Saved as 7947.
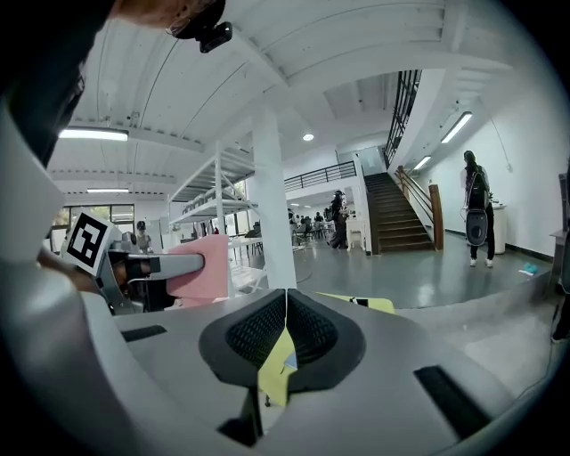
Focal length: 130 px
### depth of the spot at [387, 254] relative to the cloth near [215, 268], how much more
7.1 ft.

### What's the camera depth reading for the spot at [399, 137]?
9.8 ft.

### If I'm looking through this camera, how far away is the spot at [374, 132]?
14.5 ft.

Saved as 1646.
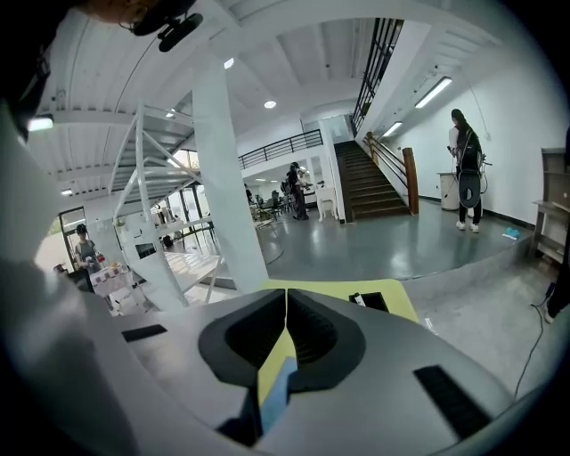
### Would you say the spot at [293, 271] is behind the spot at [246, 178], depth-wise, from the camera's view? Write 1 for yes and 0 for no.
0

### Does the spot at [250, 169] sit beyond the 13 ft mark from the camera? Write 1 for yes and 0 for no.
1

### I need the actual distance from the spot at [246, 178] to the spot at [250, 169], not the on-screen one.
1.5 ft.

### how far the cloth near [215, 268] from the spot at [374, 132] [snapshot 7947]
22.6 ft.

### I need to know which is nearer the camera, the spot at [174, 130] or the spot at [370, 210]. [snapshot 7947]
The spot at [174, 130].

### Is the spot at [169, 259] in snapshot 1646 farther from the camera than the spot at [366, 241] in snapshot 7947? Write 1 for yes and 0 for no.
0

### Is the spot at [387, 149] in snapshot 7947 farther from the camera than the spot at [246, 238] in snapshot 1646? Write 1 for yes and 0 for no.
1

